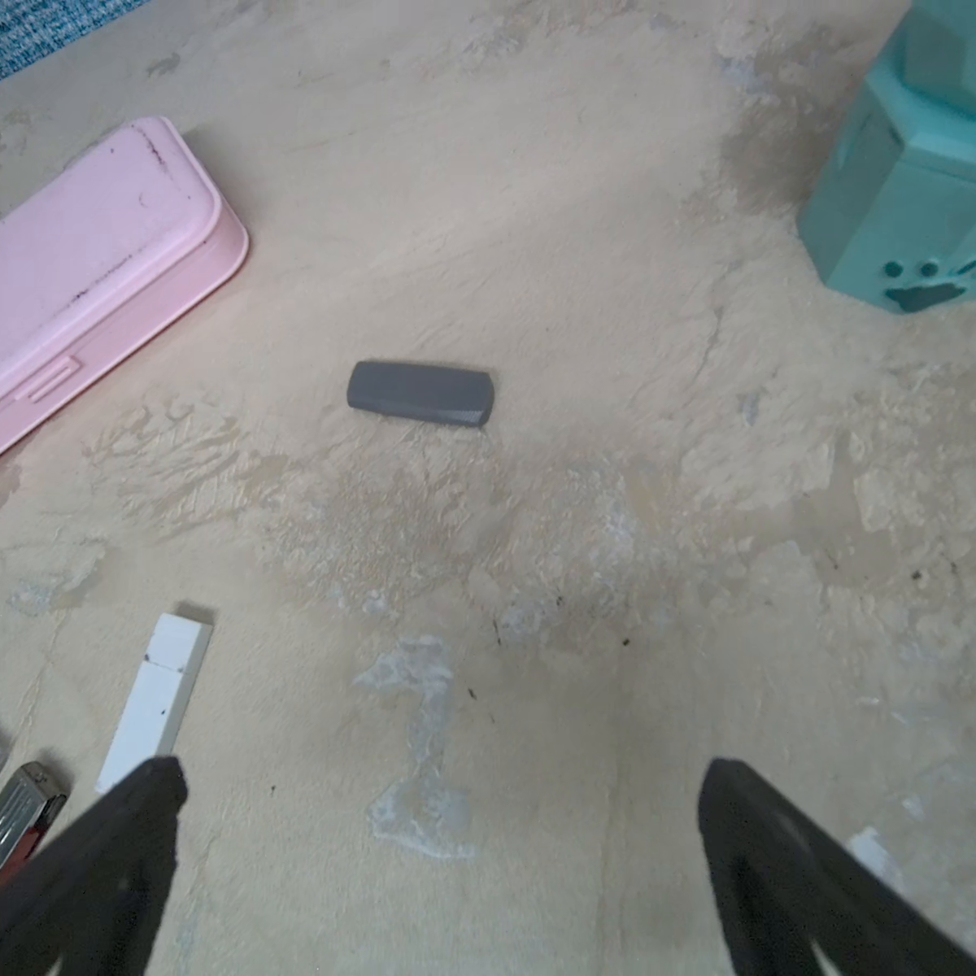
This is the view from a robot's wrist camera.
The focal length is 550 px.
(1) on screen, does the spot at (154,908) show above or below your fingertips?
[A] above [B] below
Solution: [B]
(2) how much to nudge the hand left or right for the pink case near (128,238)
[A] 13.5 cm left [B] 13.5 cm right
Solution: [A]
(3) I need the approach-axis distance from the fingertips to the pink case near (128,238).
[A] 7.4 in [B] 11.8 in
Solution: [A]
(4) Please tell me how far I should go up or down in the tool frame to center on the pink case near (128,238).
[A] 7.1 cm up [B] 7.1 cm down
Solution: [A]
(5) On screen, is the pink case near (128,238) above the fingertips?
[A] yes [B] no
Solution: [A]
